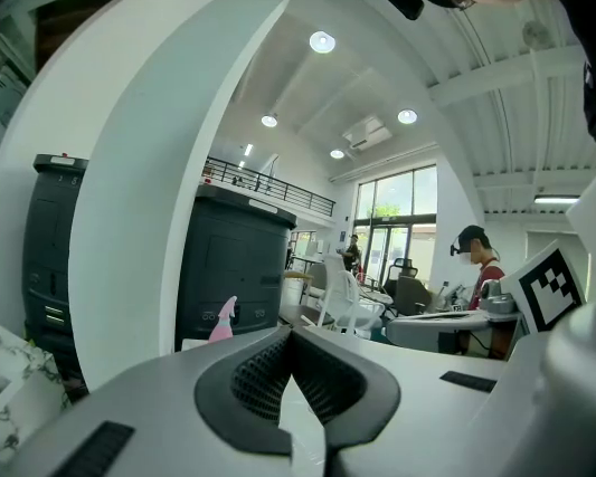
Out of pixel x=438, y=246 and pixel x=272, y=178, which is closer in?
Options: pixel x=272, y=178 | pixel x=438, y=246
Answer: pixel x=438, y=246
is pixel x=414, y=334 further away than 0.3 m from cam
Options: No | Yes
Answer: No
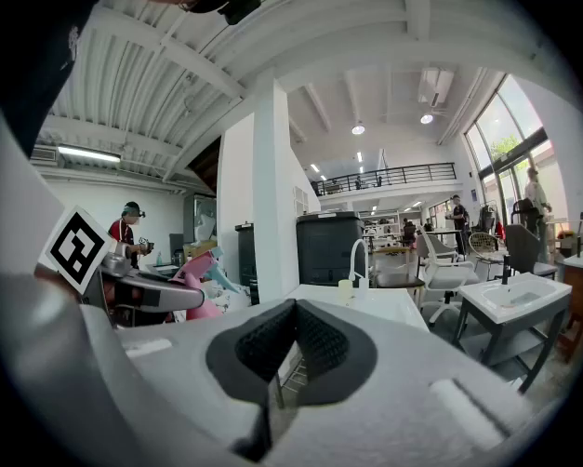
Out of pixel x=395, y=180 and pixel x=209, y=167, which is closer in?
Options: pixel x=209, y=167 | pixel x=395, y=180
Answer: pixel x=209, y=167
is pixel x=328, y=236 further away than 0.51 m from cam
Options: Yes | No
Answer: Yes
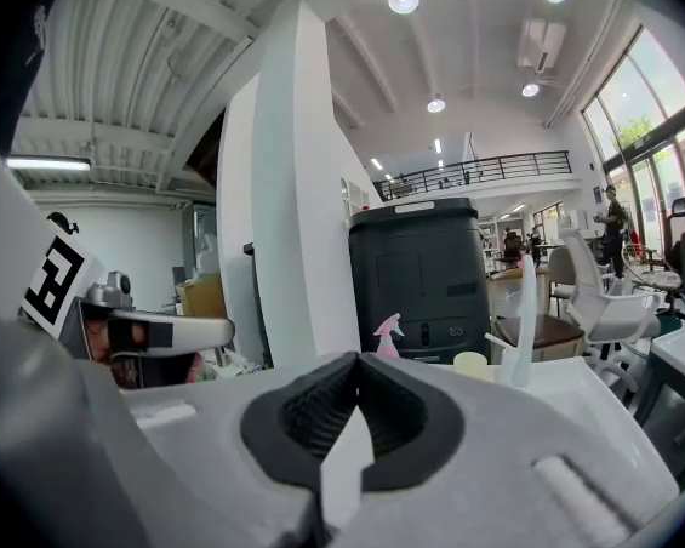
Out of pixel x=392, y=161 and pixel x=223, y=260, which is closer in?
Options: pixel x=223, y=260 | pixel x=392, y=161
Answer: pixel x=223, y=260
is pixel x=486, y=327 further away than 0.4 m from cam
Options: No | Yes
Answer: Yes
